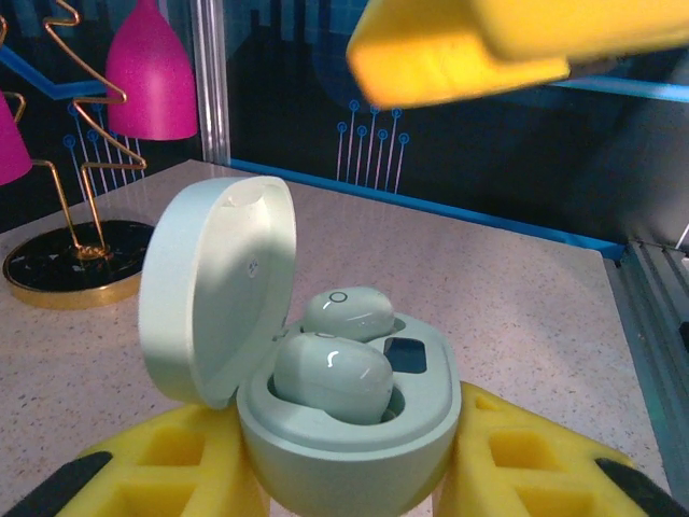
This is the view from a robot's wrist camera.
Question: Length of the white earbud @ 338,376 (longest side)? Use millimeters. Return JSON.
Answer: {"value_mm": 20}

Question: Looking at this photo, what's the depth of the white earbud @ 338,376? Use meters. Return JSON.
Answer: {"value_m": 0.065}

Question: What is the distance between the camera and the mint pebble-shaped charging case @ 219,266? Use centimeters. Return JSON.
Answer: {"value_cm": 7.8}

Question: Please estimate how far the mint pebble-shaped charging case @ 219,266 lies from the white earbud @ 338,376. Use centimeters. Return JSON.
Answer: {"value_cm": 3.1}

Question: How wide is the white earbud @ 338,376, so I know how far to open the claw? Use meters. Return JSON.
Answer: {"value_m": 0.012}

